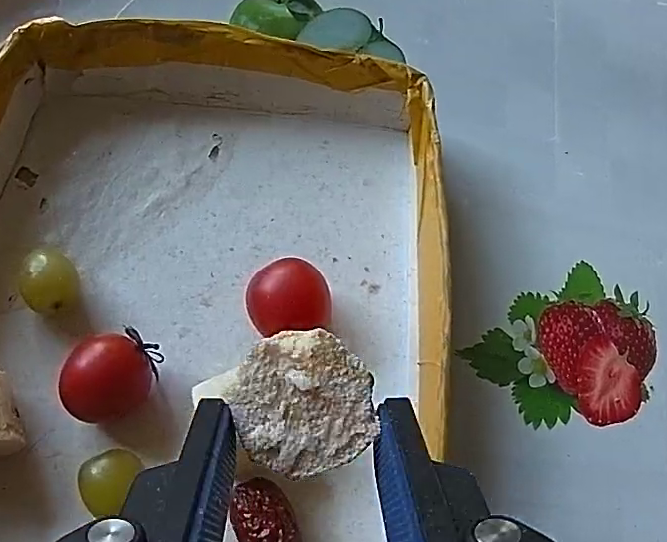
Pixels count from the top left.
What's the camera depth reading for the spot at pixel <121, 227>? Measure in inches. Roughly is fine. 10
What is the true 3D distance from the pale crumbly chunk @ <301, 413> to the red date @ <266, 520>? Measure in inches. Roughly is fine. 3
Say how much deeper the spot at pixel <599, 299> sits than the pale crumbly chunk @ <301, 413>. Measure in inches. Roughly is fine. 6
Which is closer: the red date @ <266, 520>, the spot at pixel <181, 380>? red date @ <266, 520>
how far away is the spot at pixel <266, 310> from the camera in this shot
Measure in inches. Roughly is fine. 8
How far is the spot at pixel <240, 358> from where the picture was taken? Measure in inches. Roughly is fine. 9
